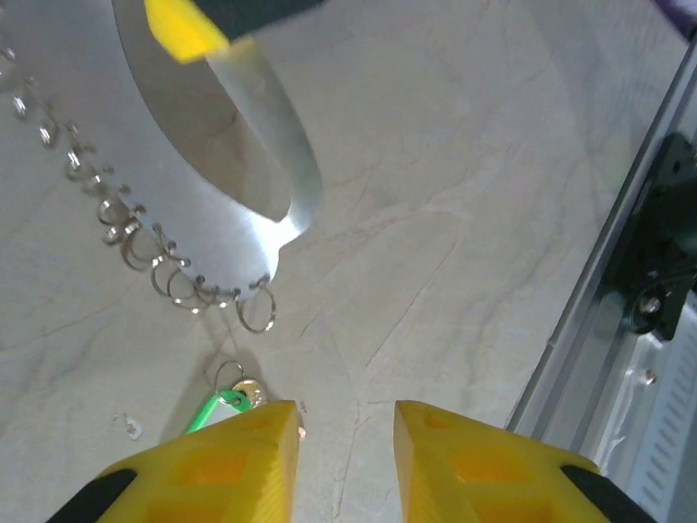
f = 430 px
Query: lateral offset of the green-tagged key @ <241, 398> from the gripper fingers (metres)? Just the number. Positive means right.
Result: -0.05
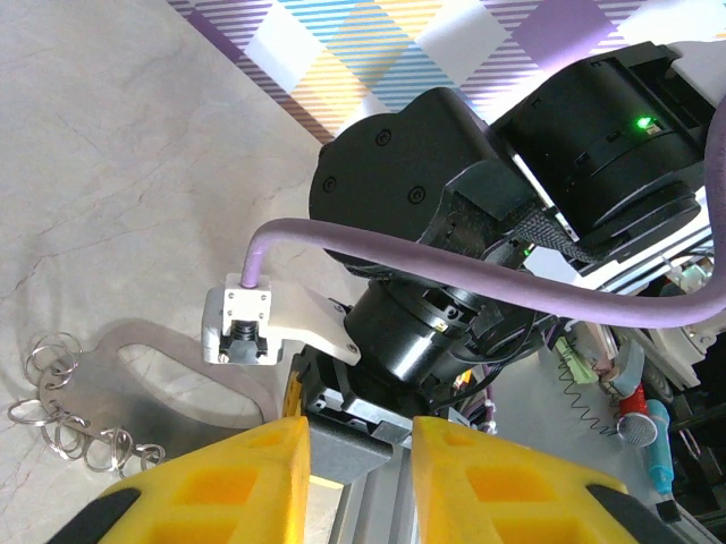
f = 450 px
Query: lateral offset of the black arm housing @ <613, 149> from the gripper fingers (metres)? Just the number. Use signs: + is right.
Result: +0.10
